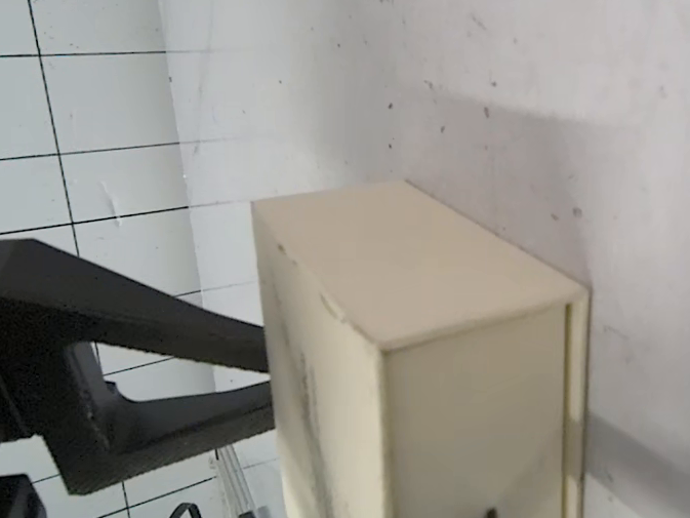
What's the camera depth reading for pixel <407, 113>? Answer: Roughly 0.164 m.
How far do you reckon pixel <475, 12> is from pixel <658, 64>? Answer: Roughly 0.051 m.
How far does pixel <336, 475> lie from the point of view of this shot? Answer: Roughly 0.130 m.
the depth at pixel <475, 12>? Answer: Roughly 0.124 m.
